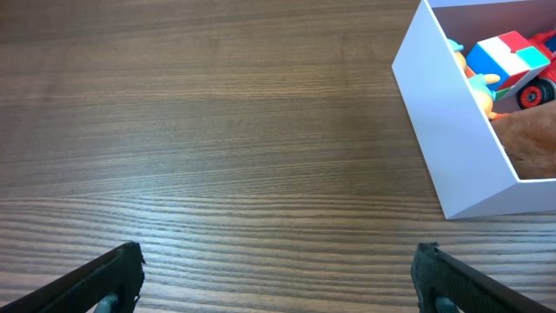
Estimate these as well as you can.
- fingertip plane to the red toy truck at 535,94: 21.8 centimetres
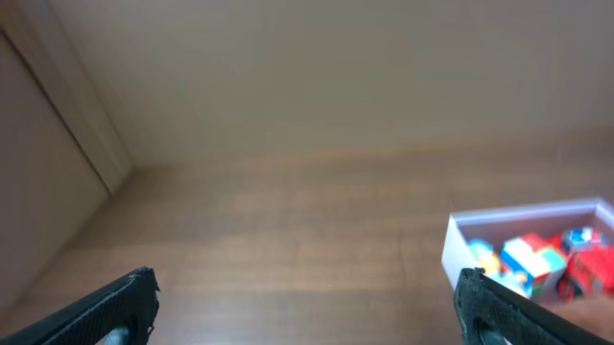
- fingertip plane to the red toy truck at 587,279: 19.5 centimetres
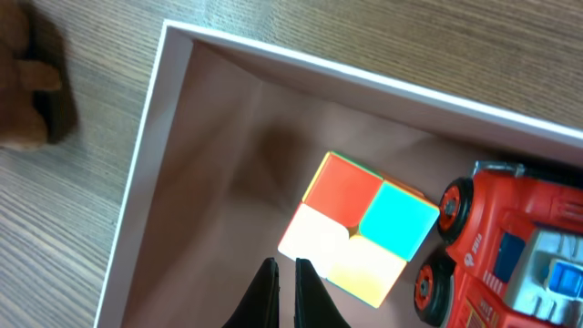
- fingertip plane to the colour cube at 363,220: 2.9 centimetres
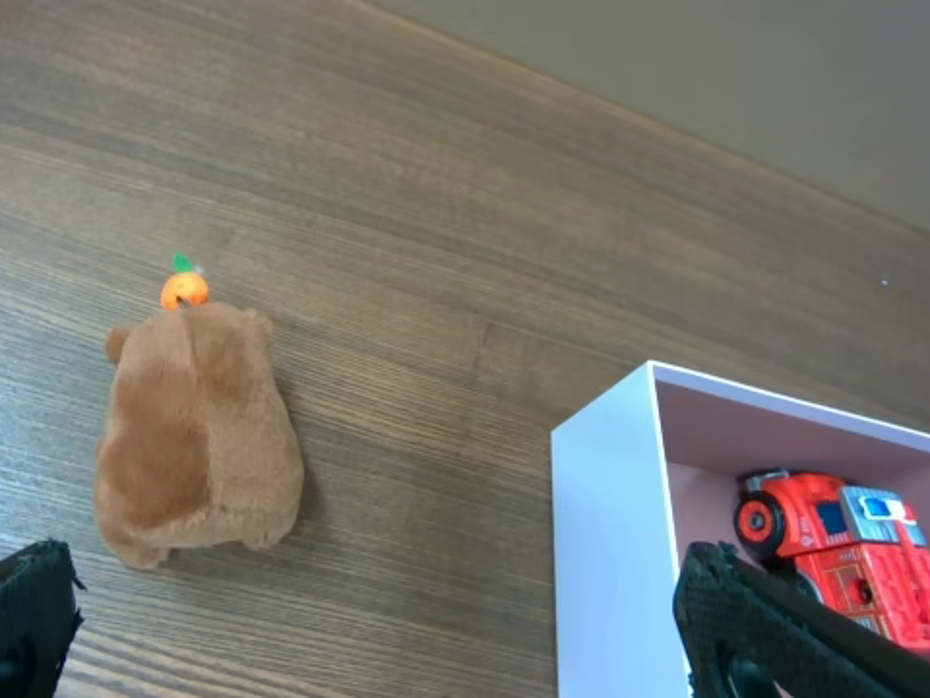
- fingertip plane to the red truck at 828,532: 17.6 centimetres
